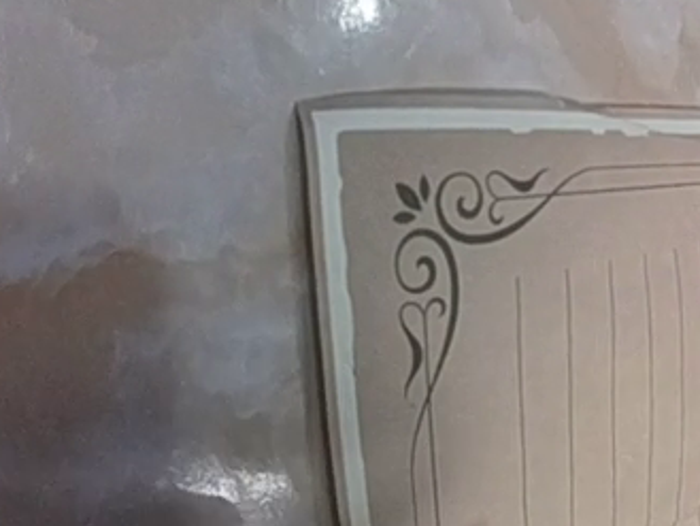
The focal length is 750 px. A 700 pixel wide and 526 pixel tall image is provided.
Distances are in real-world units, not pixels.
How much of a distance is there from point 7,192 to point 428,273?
6.5 cm

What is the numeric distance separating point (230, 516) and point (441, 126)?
2.69 inches

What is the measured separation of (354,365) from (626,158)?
7.2cm

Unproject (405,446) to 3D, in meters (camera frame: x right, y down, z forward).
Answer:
(0.008, 0.029, 0.118)

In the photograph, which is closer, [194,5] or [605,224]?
[194,5]

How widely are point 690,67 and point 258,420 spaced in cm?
12.2

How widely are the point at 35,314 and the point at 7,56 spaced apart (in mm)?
32

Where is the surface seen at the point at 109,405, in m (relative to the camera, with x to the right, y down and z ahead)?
(-0.032, 0.019, 0.094)

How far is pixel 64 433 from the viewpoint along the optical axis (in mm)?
91

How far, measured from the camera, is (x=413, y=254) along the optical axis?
117mm

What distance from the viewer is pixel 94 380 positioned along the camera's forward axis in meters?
0.09

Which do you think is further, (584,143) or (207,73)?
(584,143)

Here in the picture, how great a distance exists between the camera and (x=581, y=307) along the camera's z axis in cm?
13.7

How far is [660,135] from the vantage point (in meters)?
0.15

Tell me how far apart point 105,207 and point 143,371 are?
2.2 centimetres

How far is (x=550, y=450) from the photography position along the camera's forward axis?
5.30 inches

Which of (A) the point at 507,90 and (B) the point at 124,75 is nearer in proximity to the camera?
(B) the point at 124,75

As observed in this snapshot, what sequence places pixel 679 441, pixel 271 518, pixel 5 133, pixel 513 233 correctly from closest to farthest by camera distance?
pixel 5 133 < pixel 271 518 < pixel 513 233 < pixel 679 441

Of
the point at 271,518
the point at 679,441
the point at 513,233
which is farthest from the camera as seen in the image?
the point at 679,441

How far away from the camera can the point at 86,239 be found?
92 mm

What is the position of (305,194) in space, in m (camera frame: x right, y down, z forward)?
(-0.006, -0.010, 0.108)

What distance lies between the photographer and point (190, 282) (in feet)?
0.33

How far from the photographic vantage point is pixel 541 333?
132mm
